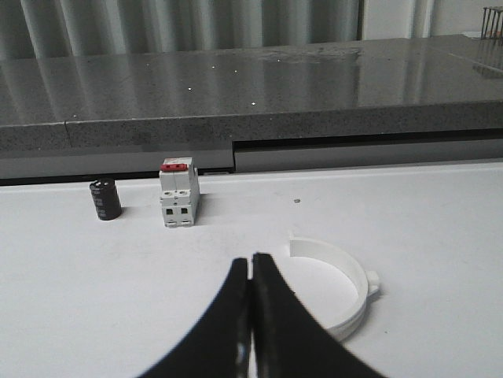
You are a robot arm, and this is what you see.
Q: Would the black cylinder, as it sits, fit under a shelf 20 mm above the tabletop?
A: no
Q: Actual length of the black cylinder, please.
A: roughly 52 mm
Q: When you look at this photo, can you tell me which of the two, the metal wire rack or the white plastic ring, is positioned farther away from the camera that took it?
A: the metal wire rack
